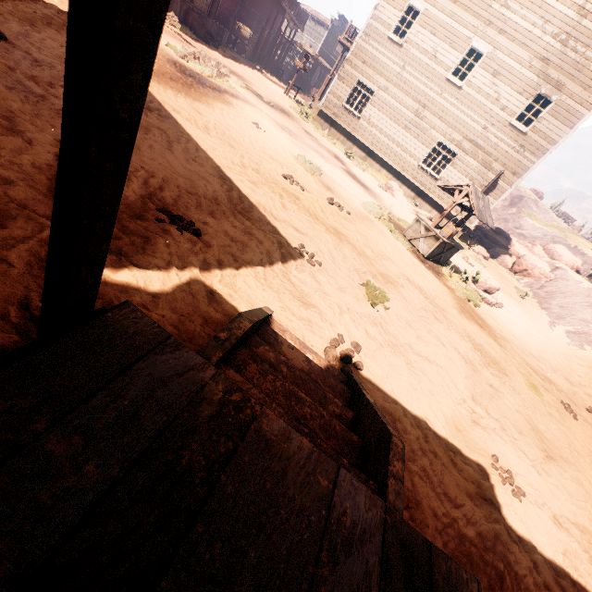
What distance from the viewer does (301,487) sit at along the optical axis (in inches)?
45.0

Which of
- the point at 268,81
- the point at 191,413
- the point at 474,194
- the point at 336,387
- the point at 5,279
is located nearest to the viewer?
the point at 191,413

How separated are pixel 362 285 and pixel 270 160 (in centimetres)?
442

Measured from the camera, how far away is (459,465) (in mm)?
3199

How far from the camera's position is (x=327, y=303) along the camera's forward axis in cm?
406

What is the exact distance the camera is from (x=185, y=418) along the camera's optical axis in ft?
3.58

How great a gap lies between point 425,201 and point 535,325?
9273mm

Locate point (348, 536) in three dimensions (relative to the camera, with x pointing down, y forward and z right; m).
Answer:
(0.90, 1.11, 0.20)

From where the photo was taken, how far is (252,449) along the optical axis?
3.74 feet

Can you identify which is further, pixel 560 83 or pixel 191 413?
pixel 560 83

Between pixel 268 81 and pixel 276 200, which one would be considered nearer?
pixel 276 200

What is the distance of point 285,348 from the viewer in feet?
8.75

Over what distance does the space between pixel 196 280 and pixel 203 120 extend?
5.59 metres

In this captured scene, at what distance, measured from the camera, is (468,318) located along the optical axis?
7398 mm

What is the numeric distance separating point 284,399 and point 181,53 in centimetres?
1368

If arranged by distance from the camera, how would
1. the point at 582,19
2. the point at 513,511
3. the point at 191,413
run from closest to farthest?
1. the point at 191,413
2. the point at 513,511
3. the point at 582,19

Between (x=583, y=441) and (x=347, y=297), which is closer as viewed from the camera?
(x=347, y=297)

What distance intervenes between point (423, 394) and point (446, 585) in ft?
9.02

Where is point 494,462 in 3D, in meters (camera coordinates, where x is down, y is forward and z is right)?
(2.03, 3.62, 2.43)

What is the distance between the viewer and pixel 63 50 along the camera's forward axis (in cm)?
525

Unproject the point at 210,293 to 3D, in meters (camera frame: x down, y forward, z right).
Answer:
(-0.02, 2.93, -0.85)

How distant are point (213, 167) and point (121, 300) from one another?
384 cm

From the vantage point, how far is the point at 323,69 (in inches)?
1518
